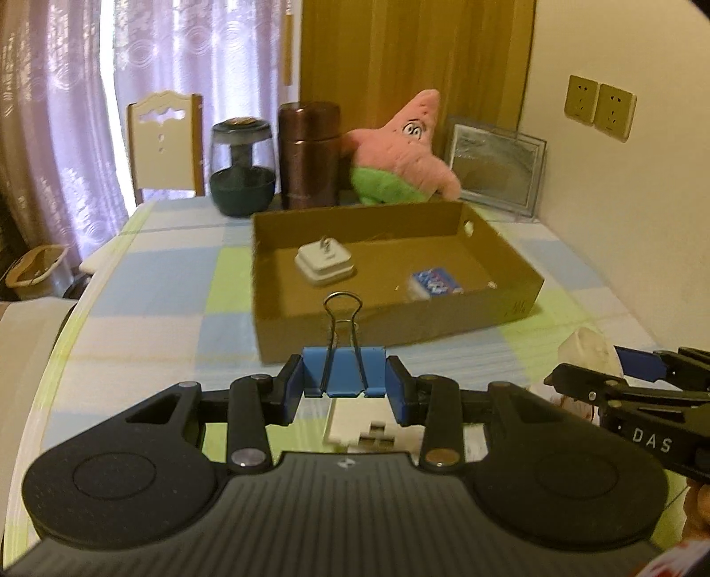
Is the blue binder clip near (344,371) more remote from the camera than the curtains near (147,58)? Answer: No.
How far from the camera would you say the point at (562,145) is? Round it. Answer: 52 cm.
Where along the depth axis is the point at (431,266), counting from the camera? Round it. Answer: Estimated at 47 cm.
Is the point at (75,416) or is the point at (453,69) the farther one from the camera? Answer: The point at (453,69) is more distant.
